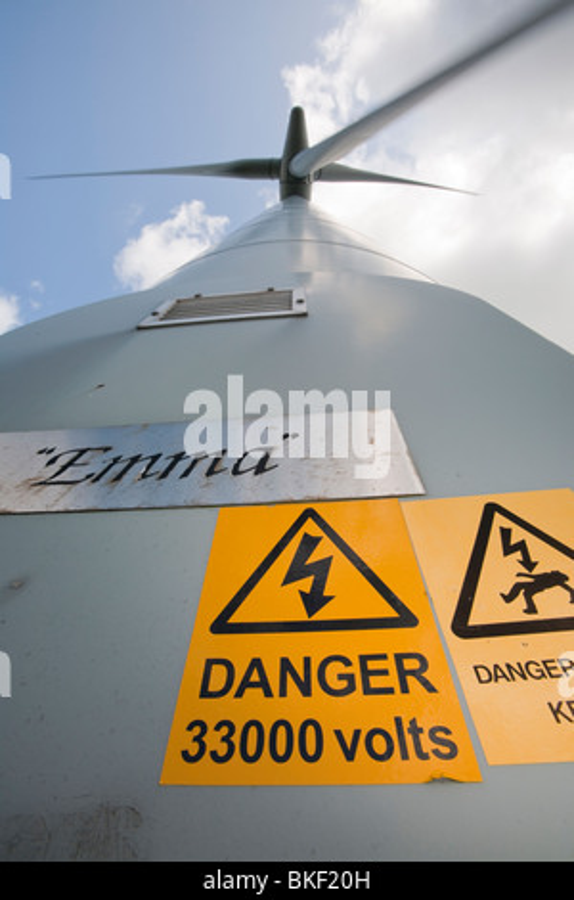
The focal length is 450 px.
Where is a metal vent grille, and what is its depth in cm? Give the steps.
Location: (228, 307)
Edge pixels: (140, 324), (305, 299)
Span in pixels = sqrt((305 - 140)**2 + (324 - 299)**2) = 167 px
Real span ~ 48.0 cm
Depth = focal length * real span / span in pixels = 450 * 48.0 / 167 = 129.3 cm
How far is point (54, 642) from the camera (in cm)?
60.2
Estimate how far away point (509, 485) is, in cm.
72.3
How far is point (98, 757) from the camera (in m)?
0.51
